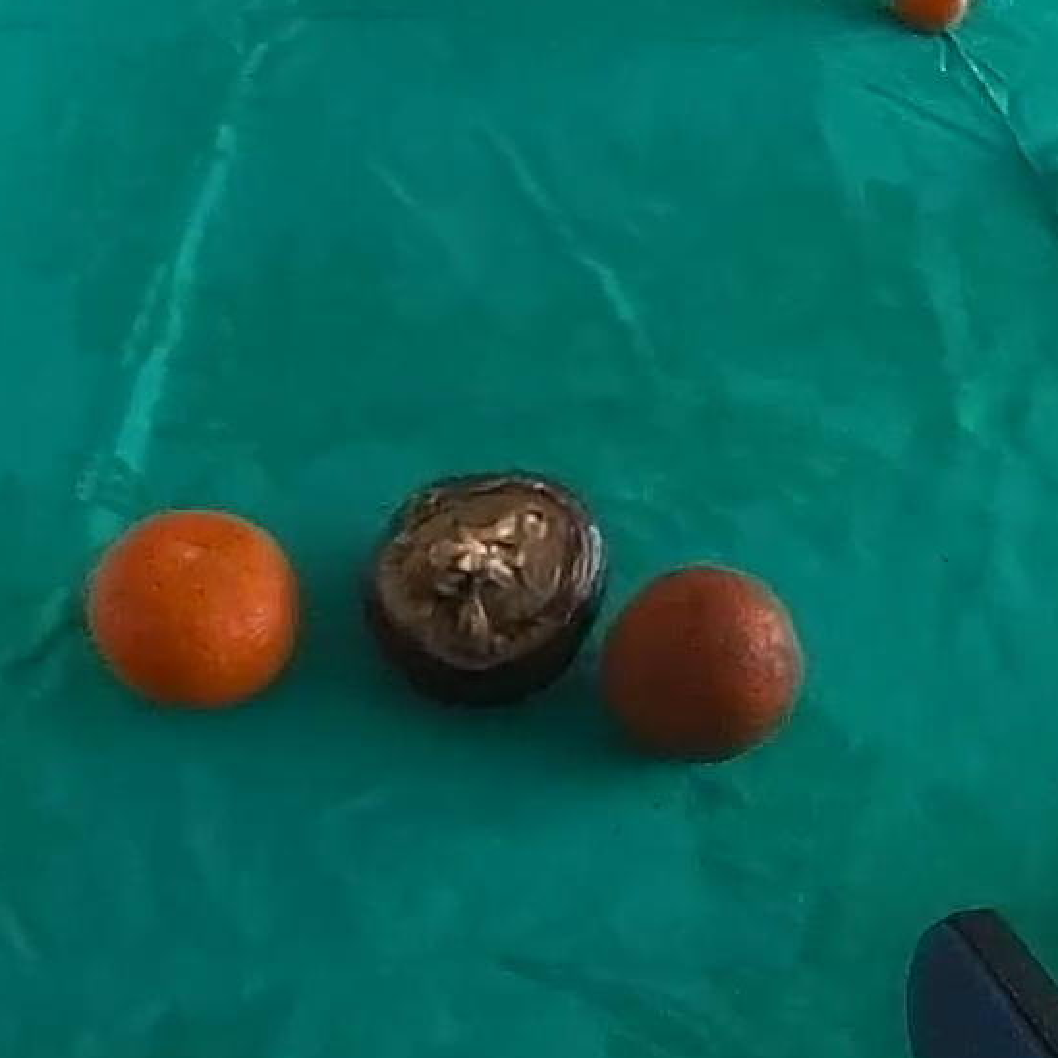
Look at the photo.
The real-world width of the dark brown fruit at (707,659) is close to 3.2 cm.
The true width of the bright orange at (192,597) is 3.5 cm.
Along the camera's viewing axis, the dark brown fruit at (707,659) is 17.8 cm out.
